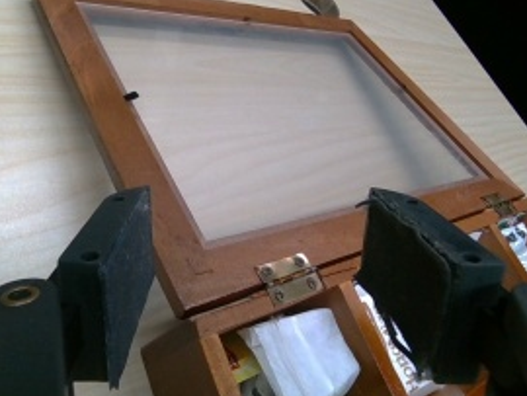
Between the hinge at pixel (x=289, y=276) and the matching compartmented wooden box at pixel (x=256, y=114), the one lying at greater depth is the matching compartmented wooden box.
